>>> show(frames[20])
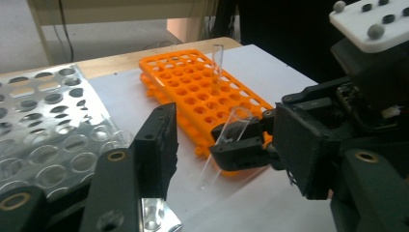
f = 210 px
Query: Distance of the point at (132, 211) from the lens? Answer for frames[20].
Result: approximately 4.9 cm
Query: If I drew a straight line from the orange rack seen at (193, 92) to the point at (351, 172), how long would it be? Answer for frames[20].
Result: approximately 25.8 cm
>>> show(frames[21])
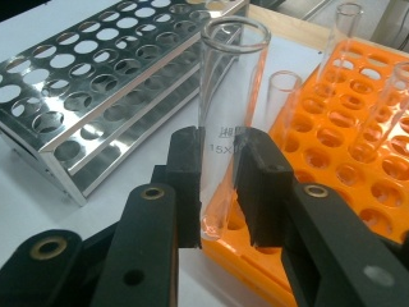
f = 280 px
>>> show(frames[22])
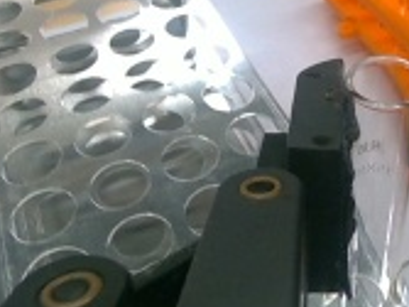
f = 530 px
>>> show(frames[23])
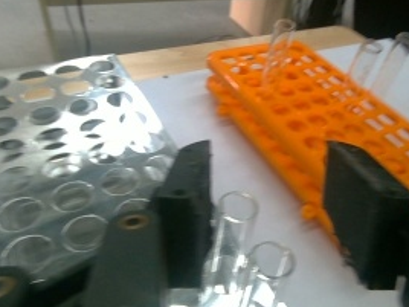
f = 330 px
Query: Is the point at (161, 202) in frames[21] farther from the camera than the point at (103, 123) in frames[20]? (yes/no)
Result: no
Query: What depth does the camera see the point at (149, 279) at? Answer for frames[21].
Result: approximately 4.7 cm
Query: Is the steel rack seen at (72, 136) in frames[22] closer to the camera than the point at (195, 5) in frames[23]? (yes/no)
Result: yes
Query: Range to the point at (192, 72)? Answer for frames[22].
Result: approximately 21.2 cm
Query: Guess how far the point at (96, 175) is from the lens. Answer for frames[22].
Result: approximately 18.5 cm
